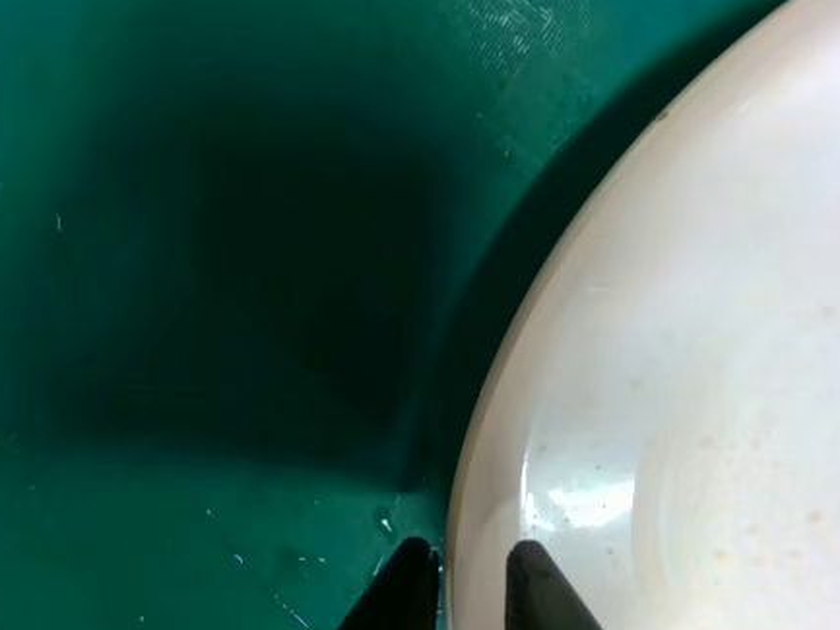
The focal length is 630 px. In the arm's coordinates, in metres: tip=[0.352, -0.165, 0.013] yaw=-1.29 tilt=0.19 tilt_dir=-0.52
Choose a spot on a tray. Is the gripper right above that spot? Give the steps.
Tray: at (780, 346)
Spot straight below the gripper: (458, 526)
Gap right in the image: about 0.053 m
Gap up in the image: about 0.029 m
Image right, in the arm's axes = (cos(yaw), sin(yaw)) = (cos(-1.29), sin(-1.29)) = (0.277, -0.961)
Image up, in the arm's axes = (-sin(yaw), cos(yaw)) = (0.961, 0.277)
Move = gap right * image right + gap up * image up = 0.053 * (0.277, -0.961) + 0.029 * (0.961, 0.277) = (0.043, -0.043) m
Target = tip + move = (0.352, -0.165) + (0.043, -0.043) = (0.395, -0.208) m
Length of the move = sqrt(0.043^2 + (-0.043)^2) = 0.061 m
Lined up (within 0.02 m)? 0.061 >= 0.02, so no
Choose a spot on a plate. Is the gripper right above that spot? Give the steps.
Plate: at (819, 384)
Spot straight below the gripper: (458, 526)
Gap right in the image: about 0.063 m
Gap up in the image: about 0.023 m
Image right, in the arm's axes = (cos(yaw), sin(yaw)) = (cos(-1.29), sin(-1.29)) = (0.277, -0.961)
Image up, in the arm's axes = (-sin(yaw), cos(yaw)) = (0.961, 0.277)
Move = gap right * image right + gap up * image up = 0.063 * (0.277, -0.961) + 0.023 * (0.961, 0.277) = (0.040, -0.054) m
Target = tip + move = (0.352, -0.165) + (0.040, -0.054) = (0.392, -0.219) m
Length of the move = sqrt(0.040^2 + (-0.054)^2) = 0.067 m
Lined up (within 0.02 m)? 0.067 >= 0.02, so no
